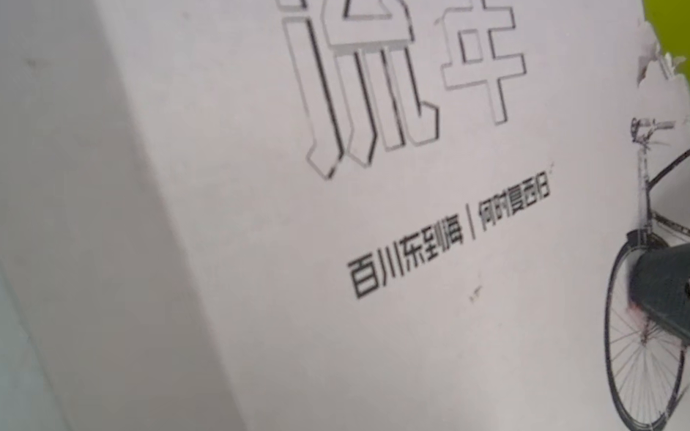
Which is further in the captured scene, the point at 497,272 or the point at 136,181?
the point at 497,272

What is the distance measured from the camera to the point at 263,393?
0.207 feet

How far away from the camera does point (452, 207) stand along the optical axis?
0.096 meters

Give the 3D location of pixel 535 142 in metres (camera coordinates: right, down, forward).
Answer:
(0.045, -0.015, 0.122)

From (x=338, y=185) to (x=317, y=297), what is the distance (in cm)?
1.6

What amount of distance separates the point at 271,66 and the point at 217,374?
1.57 inches

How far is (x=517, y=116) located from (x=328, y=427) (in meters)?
0.081

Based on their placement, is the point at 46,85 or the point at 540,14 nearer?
the point at 46,85

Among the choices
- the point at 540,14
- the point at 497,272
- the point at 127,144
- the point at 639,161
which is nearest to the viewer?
the point at 127,144

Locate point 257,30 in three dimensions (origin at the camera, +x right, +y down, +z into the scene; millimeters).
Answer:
(-12, -23, 71)

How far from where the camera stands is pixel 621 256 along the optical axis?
5.99 inches

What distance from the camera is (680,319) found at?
154mm

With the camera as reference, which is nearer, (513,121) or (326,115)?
(326,115)

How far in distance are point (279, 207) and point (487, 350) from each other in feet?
0.179

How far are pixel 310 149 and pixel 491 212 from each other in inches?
1.90

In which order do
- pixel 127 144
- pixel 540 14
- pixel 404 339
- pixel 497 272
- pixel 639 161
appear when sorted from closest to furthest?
pixel 127 144 < pixel 404 339 < pixel 497 272 < pixel 540 14 < pixel 639 161

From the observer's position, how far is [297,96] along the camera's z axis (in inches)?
2.89

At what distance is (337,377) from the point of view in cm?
7.1

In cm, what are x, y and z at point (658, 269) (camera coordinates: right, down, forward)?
(9.8, 1.7, 15.6)

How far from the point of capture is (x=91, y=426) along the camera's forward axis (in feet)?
0.258

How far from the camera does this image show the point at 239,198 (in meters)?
0.066

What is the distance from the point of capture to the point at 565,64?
0.452ft

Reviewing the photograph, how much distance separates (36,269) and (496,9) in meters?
0.102
